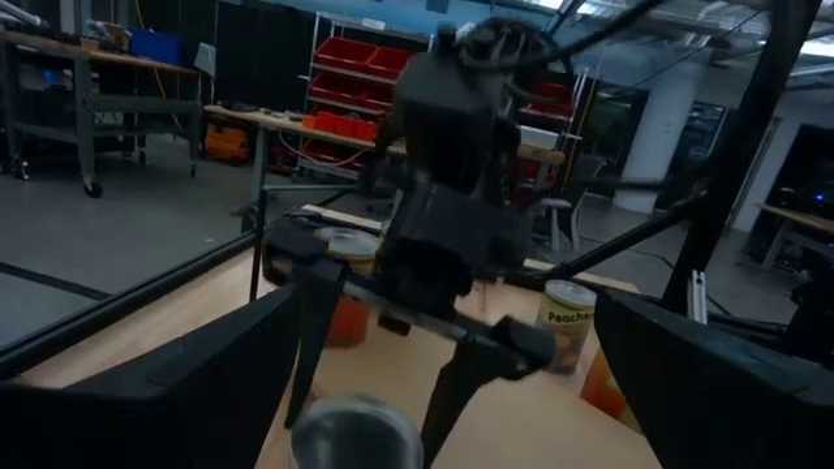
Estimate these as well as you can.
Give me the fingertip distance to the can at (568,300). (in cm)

43.8 centimetres.

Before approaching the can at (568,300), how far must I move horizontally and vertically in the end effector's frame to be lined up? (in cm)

Right: 16.9 centimetres / down: 18.9 centimetres.

